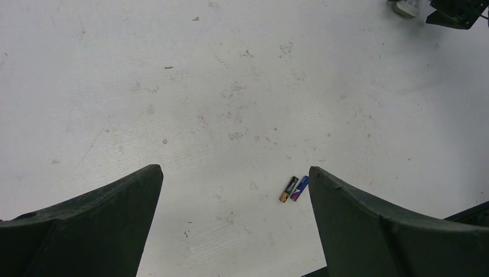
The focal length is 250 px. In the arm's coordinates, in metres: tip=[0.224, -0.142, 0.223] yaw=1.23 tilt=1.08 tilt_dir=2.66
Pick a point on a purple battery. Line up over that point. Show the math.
Purple battery: pixel (297, 194)
Where the gripper would land: (202, 179)
Offset right in the image ≈ 0.143 m
Offset up in the image ≈ -0.023 m
Image right, in the arm's axes = (cos(yaw), sin(yaw)) = (cos(1.23), sin(1.23)) = (0.334, 0.942)
Image up, in the arm's axes = (-sin(yaw), cos(yaw)) = (-0.942, 0.334)
Move = offset right × image right + offset up × image up = 0.143 × (0.334, 0.942) + (-0.023) × (-0.942, 0.334) = (0.069, 0.127) m
Goal = tip + move = (0.224, -0.142) + (0.069, 0.127) = (0.293, -0.015) m
Distance to move = √(0.069² + 0.127²) = 0.145 m
Lined up before moving (within 0.02 m)? 0.145 ≥ 0.02, so no
